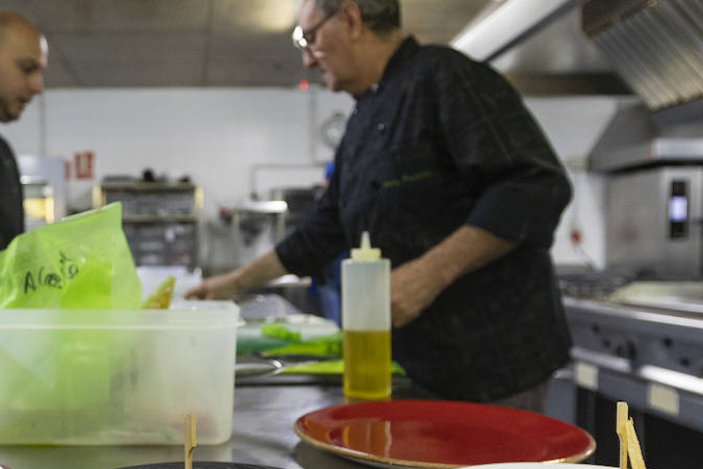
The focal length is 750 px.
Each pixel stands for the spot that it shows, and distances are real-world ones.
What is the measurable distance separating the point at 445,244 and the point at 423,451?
0.66 metres

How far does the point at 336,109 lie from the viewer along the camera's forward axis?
24.5ft

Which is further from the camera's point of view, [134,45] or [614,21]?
[134,45]

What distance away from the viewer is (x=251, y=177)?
735 centimetres

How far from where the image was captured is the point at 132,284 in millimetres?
993

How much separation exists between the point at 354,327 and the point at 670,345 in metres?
1.79

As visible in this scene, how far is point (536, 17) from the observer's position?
268 cm

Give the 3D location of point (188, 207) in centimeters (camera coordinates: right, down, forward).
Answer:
(-147, -25, 665)

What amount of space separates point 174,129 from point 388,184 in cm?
585

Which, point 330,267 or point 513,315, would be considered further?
point 330,267

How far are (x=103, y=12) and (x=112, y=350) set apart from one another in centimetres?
468

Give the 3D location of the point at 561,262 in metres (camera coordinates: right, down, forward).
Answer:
(1.78, 0.27, 7.01)

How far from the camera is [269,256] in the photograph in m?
1.99

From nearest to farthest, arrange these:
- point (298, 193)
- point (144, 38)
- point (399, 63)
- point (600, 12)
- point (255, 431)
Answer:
point (255, 431), point (399, 63), point (600, 12), point (144, 38), point (298, 193)

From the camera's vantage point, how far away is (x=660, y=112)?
3747 mm

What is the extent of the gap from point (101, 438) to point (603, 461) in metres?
1.06

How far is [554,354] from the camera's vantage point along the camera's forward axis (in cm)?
173

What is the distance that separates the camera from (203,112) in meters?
7.29

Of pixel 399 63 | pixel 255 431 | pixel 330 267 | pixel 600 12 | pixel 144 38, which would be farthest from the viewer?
pixel 144 38

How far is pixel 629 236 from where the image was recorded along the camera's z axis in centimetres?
615

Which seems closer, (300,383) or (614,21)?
(300,383)

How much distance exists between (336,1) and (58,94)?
592cm

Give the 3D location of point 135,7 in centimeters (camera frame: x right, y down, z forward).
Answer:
(-145, -151, 500)
